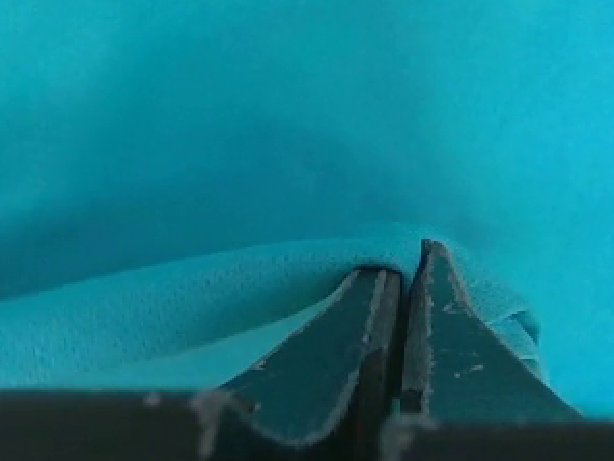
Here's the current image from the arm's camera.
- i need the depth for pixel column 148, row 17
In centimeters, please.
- 22.7 centimeters
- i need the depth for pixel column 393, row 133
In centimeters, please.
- 26.2 centimeters
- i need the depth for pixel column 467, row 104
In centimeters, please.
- 26.8 centimeters
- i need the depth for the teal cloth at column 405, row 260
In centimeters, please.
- 13.0 centimeters
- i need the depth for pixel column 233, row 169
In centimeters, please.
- 25.0 centimeters
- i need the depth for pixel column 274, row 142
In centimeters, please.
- 25.1 centimeters
